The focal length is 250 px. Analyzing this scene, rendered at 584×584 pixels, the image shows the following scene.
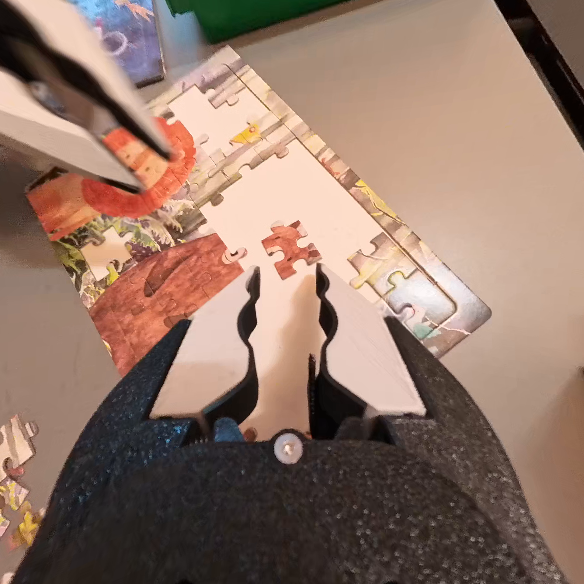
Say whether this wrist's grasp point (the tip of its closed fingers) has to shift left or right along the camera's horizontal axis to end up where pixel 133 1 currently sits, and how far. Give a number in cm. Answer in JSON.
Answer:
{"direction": "left", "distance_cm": 15.4}

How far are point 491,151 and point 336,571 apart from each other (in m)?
0.235

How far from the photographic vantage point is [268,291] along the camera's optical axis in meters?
0.168

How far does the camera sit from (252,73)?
0.209 metres

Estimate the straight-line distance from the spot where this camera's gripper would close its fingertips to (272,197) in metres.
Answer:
0.065

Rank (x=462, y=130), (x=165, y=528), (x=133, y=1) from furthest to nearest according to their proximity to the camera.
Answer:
(x=133, y=1), (x=462, y=130), (x=165, y=528)

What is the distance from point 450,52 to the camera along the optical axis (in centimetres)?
19.1

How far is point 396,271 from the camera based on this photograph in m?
0.162

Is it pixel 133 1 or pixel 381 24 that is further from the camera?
pixel 133 1

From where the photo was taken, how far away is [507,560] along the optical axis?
3.8cm

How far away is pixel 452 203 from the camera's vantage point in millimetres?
167

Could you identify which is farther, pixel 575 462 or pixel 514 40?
pixel 514 40

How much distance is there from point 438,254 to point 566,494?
142 millimetres

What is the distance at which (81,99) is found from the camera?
12.7cm

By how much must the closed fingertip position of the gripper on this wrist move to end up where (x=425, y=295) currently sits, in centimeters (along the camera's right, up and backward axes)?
(8.6, -1.8, -0.4)

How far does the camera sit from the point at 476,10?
19.6cm

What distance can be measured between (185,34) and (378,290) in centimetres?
29.1

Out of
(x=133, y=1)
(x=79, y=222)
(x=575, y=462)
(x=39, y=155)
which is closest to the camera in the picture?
(x=39, y=155)

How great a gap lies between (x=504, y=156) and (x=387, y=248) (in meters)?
0.104

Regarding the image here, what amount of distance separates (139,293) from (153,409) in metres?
0.142

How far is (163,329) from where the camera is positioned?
0.171 metres

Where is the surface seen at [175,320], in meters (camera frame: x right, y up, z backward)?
(-0.082, -0.020, -0.171)

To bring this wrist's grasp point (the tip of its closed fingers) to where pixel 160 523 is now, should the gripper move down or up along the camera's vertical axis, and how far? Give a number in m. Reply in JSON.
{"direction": "down", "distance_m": 0.055}

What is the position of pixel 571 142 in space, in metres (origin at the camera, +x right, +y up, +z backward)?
(0.189, 0.101, -0.165)

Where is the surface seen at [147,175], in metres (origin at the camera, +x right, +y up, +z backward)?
(-0.117, 0.094, -0.199)

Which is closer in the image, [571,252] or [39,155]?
[39,155]

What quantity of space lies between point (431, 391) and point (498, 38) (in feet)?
0.921
